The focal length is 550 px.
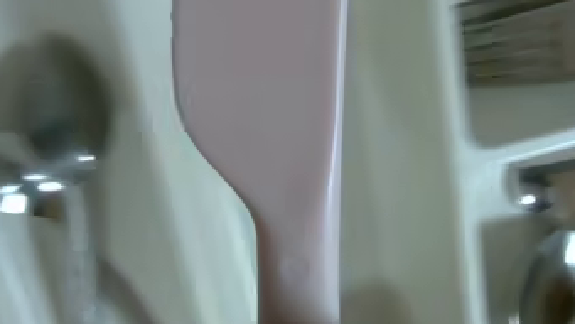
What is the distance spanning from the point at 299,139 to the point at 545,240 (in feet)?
0.564

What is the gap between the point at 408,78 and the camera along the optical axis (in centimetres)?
16.9

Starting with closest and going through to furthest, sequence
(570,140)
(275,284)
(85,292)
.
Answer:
1. (275,284)
2. (570,140)
3. (85,292)

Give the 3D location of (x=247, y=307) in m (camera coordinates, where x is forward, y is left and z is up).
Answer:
(0.209, 0.015, -0.056)

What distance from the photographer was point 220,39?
7.1cm

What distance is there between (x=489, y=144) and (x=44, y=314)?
6.49 inches

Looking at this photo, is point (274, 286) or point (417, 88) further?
point (417, 88)

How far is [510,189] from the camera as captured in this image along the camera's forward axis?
0.213m

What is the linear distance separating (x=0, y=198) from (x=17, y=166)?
13 mm

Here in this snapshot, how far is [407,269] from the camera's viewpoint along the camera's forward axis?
0.675ft

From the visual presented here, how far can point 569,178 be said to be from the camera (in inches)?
8.38

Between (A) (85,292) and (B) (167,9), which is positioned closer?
(B) (167,9)

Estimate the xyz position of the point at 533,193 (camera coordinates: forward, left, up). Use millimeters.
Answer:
(213, -98, -12)

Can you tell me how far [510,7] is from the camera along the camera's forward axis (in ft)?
0.625

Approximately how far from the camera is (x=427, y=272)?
0.195 m

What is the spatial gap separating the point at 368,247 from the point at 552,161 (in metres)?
0.080

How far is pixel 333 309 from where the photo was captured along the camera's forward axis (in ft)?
0.284

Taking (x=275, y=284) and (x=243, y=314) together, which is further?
(x=243, y=314)

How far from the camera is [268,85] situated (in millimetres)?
73

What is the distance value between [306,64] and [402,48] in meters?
0.101

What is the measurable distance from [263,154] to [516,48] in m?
0.148

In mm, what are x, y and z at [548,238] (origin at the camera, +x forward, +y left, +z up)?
(211, -103, -30)

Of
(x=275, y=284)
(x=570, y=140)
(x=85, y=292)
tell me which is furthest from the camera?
(x=85, y=292)
